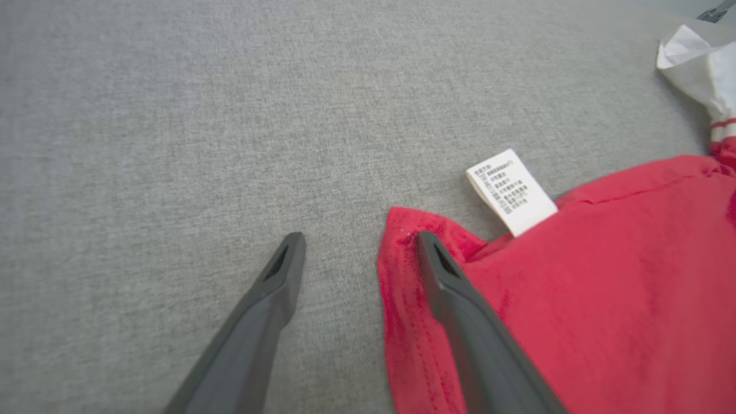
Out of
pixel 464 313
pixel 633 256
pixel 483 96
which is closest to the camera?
pixel 464 313

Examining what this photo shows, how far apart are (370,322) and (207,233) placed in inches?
2.54

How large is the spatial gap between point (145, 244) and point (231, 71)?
8.2 centimetres

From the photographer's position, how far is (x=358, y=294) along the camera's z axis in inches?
4.00

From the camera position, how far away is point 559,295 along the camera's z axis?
0.350 ft

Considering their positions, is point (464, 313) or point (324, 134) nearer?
point (464, 313)

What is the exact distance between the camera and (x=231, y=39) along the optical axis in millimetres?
137

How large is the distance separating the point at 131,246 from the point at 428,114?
0.132 metres

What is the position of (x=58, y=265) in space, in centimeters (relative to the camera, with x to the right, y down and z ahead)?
(-9.8, 2.1, 8.6)

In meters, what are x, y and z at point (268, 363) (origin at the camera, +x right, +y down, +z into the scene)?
(-0.025, 0.041, 0.070)

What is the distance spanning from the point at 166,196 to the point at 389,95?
10.5cm

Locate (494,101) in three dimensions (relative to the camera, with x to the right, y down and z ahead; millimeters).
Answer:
(70, -53, 155)

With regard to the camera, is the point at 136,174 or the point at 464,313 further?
the point at 136,174

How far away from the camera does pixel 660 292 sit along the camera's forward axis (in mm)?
116

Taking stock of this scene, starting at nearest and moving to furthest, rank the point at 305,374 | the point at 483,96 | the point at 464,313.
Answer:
1. the point at 464,313
2. the point at 305,374
3. the point at 483,96

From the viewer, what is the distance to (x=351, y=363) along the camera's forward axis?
0.305ft

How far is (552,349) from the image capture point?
3.88 inches

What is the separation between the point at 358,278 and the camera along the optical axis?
0.340ft

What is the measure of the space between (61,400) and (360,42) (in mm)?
184

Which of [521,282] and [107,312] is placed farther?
[521,282]

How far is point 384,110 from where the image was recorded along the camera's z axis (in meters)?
0.136

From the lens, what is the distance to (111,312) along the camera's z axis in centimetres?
8.4
